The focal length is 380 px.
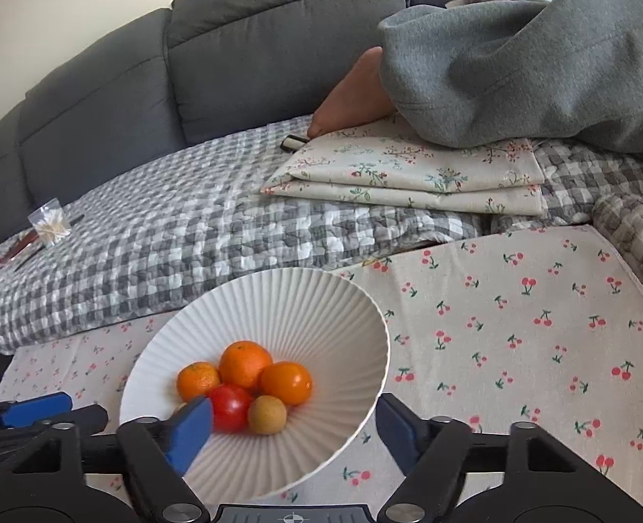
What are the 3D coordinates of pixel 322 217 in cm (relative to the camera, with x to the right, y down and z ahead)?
(0.1, -4.6, 39.5)

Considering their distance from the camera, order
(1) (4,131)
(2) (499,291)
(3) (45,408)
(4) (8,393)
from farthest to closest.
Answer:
(1) (4,131)
(4) (8,393)
(2) (499,291)
(3) (45,408)

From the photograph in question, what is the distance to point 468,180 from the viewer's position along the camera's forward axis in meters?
0.356

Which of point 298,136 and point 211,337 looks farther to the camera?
point 298,136

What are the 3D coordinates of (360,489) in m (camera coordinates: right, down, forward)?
(0.026, 0.137, 0.202)

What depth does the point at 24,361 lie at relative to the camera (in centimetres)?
43.3

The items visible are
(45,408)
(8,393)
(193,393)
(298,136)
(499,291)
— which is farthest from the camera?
(298,136)

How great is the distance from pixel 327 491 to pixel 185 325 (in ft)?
0.647

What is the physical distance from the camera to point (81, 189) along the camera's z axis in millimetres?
891

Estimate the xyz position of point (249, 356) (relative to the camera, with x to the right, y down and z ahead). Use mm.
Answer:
(-53, 69, 271)

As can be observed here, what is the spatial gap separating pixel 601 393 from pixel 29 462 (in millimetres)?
284

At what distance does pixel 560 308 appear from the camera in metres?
0.251

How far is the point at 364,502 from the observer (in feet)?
0.635

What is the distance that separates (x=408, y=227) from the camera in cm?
35.3

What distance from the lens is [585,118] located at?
305mm

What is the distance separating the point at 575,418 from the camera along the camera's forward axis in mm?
186

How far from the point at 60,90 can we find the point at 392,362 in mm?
1166

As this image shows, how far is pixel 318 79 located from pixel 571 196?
0.562 metres

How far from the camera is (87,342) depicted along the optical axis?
41.4 cm

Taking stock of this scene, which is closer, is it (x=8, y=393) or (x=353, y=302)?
(x=353, y=302)

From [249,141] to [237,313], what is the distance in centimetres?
48.3

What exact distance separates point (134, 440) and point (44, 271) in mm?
573

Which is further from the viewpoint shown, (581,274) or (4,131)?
(4,131)
